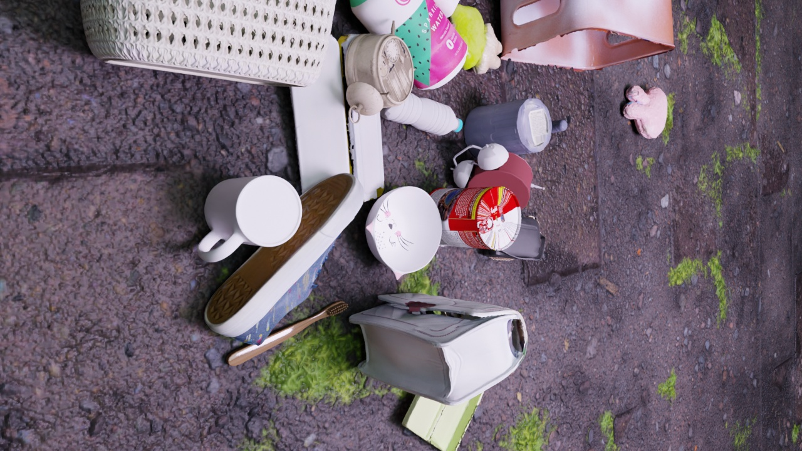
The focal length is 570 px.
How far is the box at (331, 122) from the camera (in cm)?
71.2
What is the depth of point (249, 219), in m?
0.580
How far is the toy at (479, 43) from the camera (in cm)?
85.8
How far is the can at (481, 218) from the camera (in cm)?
81.0
